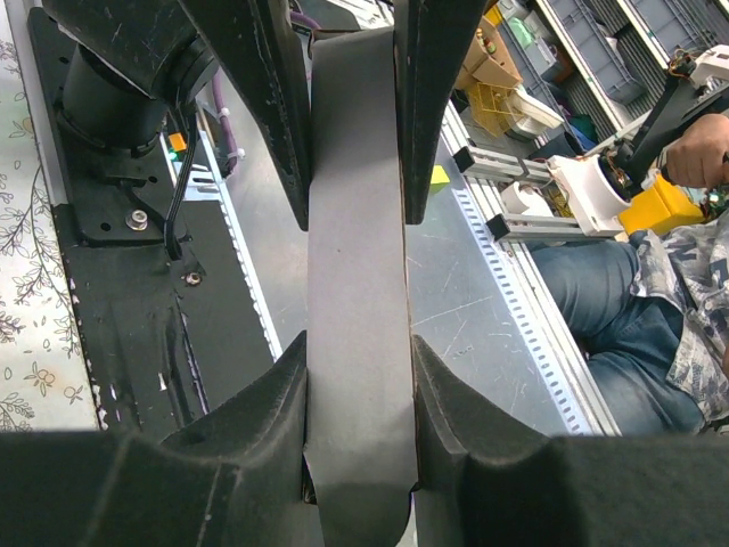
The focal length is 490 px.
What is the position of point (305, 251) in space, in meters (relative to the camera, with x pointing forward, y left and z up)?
(0.431, 0.051, 0.019)

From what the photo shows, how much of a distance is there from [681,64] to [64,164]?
909 mm

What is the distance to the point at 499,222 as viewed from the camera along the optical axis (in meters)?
0.656

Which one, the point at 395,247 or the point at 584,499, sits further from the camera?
the point at 395,247

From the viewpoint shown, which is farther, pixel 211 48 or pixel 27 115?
pixel 27 115

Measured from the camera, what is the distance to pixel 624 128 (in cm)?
340.9

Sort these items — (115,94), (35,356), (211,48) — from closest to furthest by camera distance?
(211,48), (35,356), (115,94)

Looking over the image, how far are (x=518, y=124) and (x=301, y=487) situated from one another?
135.33 inches

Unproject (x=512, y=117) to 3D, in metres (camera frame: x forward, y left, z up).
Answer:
(3.198, -0.968, 1.020)

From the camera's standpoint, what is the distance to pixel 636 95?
345.4 centimetres

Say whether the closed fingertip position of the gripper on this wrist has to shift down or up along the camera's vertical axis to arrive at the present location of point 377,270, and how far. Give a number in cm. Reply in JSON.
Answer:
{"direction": "up", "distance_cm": 2.1}

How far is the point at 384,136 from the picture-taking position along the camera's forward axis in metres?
0.127

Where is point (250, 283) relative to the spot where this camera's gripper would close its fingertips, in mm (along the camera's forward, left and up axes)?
(229, 88, 13)

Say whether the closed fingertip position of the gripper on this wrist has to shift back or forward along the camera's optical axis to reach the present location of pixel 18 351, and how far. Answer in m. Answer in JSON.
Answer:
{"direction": "forward", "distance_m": 0.117}

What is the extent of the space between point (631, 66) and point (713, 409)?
11.022ft

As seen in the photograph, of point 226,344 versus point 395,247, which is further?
point 226,344

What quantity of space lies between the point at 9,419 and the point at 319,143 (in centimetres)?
23.5

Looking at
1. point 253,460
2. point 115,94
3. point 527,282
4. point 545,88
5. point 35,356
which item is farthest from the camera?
point 545,88

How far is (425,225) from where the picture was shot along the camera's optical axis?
574 millimetres

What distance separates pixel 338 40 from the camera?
0.467ft

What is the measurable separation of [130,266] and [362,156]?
25.3 centimetres

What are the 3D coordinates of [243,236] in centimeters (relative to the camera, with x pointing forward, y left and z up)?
(39.6, 9.8, 3.0)

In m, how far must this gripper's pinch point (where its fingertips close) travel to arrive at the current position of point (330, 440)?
0.051

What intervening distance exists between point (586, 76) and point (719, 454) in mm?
4135

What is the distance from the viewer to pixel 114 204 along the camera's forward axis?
0.331 m

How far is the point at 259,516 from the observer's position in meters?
0.071

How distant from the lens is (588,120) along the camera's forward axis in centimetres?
358.7
